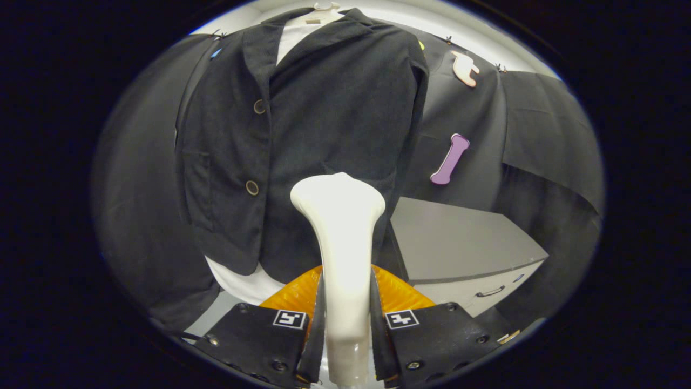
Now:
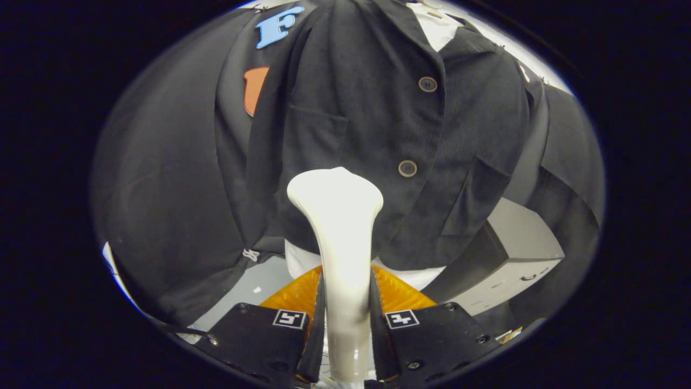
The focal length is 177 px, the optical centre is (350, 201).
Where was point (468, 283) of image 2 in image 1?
hidden
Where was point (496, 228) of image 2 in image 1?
[403, 237]
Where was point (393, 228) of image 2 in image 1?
[256, 238]
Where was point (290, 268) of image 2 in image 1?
[215, 277]
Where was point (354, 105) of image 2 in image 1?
[212, 141]
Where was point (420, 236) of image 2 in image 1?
[292, 247]
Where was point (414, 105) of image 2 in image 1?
[247, 128]
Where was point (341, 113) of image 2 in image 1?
[206, 149]
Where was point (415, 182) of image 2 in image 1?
[258, 195]
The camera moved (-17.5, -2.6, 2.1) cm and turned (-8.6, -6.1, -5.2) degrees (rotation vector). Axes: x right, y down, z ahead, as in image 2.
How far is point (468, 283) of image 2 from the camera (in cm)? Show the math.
In image 1: hidden, so can't triangulate
Depth by eye ≈ 26.4 cm
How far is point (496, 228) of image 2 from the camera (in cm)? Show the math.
In image 1: (403, 237)
Lens distortion: too large to triangulate
Depth by eye ≈ 25.7 cm
